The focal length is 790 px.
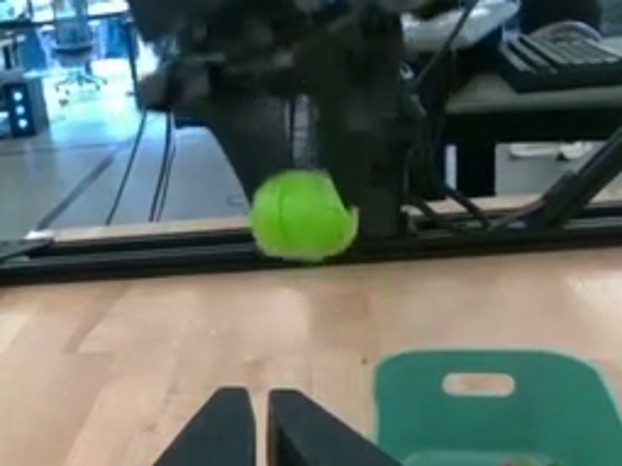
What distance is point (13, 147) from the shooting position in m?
5.165

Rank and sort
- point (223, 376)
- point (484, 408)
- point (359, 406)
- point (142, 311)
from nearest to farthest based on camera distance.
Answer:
point (484, 408)
point (359, 406)
point (223, 376)
point (142, 311)

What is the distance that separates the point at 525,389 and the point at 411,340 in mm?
156

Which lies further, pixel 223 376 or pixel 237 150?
pixel 223 376

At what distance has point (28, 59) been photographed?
485.1 cm

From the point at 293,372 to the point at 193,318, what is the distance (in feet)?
0.402

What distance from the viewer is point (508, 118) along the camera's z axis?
1.033 metres

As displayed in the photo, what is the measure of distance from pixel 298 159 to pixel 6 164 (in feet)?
15.276

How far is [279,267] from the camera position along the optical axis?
27.67 inches

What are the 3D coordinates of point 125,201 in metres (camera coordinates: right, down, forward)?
(-0.840, -0.144, 3.509)

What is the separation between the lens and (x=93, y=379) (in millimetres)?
520

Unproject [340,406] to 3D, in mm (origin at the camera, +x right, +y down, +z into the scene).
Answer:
(16, 103, 469)

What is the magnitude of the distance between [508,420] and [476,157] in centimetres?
71.7

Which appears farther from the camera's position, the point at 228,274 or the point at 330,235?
the point at 228,274

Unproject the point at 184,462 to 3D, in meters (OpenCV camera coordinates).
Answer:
(-0.013, 0.024, 0.079)

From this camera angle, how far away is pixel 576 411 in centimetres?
39.0

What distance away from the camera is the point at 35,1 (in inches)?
186.85

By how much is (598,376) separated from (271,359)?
0.732 ft

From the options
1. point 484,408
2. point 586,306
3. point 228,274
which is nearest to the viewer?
point 484,408

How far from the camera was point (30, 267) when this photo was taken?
70.8 centimetres

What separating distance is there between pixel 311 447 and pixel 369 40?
31.0 centimetres

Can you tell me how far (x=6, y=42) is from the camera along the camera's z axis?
4686 millimetres

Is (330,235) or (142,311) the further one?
(142,311)
